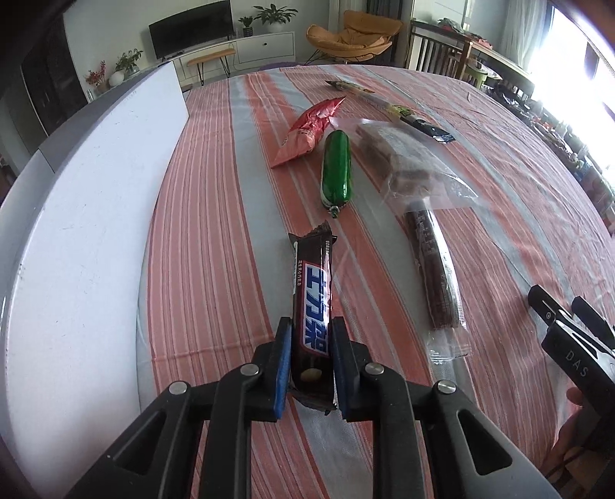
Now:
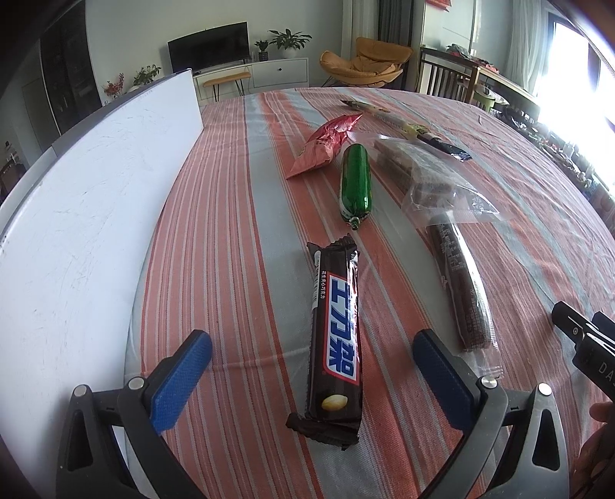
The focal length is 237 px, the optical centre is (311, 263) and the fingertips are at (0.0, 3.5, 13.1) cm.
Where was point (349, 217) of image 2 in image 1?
[329, 206]
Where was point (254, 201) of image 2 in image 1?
[241, 191]
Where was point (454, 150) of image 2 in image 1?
[437, 132]
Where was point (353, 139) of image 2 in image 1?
[335, 125]
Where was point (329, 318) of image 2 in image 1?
[304, 302]
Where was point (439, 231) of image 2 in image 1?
[415, 218]
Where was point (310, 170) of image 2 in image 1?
[293, 159]
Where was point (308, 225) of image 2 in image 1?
[292, 214]
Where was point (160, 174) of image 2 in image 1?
[150, 170]
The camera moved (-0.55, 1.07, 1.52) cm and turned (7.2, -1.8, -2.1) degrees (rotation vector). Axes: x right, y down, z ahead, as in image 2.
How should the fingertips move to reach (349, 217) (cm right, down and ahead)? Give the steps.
Match in image 1: (329, 206)
Lens distortion: small
Corrected for the turn = (329, 206) rotated by (-7.2, 1.8, 2.1) degrees = (338, 237)
Disparity in y = 237 − 217 = 20 px
Pixels from centre = 237 − 263 = -26 px
Depth = (focal length × move down − pixels from centre × move ahead) ÷ disparity = (237 × 1.07 − (-26) × 1.52) ÷ 20 = (253.59 − (-39.52)) ÷ 20 = 293.11 ÷ 20 = 14.7 cm
Right of the camera = (x − centre x) × depth ÷ focal length = (349 − 311) × 14.7 ÷ 237 = 2.4 cm
Down from the camera = (y − centre y) × depth ÷ focal length = (217 − 263) × 14.7 ÷ 237 = -2.9 cm
Offset = (right, down, depth) − fingertips = (2.4, -2.9, 14.7) − (0.0, 3.5, 13.1) = (2.4, -6.4, 1.6) cm
Between the fingers? no
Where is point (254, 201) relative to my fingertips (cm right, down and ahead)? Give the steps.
Match in image 1: (241, 191)
Lens distortion: too large to triangulate
Estimated depth ≈ 17.3 cm
Right of the camera ≈ -4.4 cm
Down from the camera ≈ -4.8 cm
Offset = (right, down, depth) − fingertips = (-4.4, -4.8, 17.3) − (0.0, 3.5, 13.1) = (-4.4, -8.3, 4.2) cm
Between the fingers? no
